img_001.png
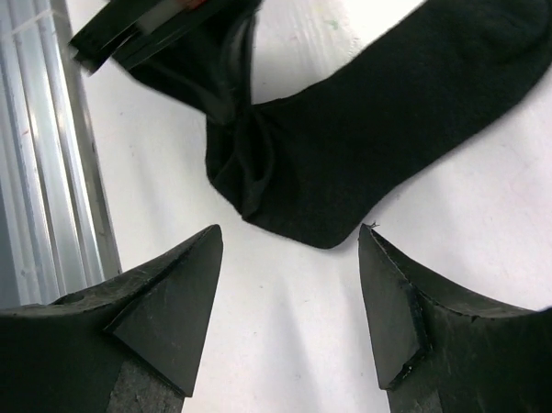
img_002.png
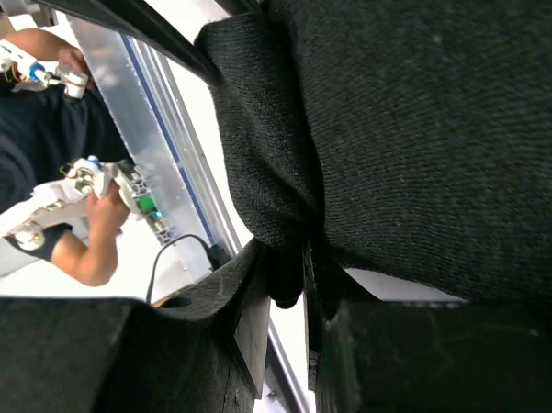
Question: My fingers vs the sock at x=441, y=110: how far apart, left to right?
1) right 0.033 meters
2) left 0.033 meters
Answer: 1) right 0.033 meters

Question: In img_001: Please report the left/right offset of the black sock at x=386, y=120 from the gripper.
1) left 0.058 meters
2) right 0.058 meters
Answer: 2) right 0.058 meters

